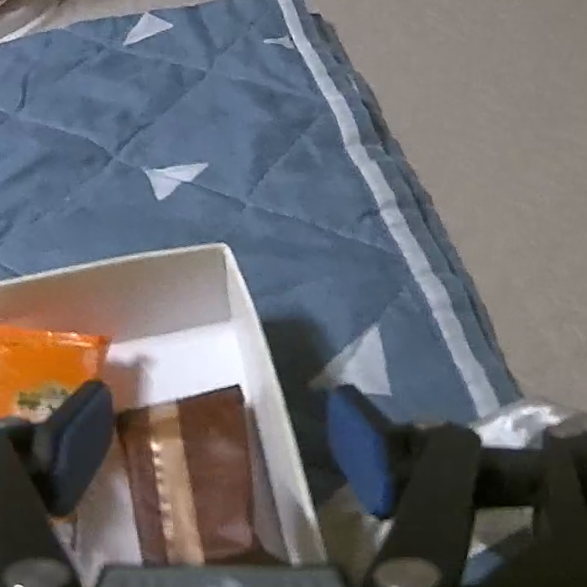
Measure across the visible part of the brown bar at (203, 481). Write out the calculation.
Physical size ≈ 5.0 cm
Endpoints: (130, 492), (258, 473)
Apparent size = sqrt((258 - 130)^2 + (492 - 473)^2) = 129 px
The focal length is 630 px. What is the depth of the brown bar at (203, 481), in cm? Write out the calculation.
Depth = focal length * physical size / apparent size = 630 * 5.0 / 129 = 24.4 cm
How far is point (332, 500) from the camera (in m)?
0.223
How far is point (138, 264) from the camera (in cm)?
26.5
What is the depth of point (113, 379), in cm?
27.9
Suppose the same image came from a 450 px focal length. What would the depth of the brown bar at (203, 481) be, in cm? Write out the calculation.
Depth = focal length * physical size / apparent size = 450 * 5.0 / 129 = 17.4 cm
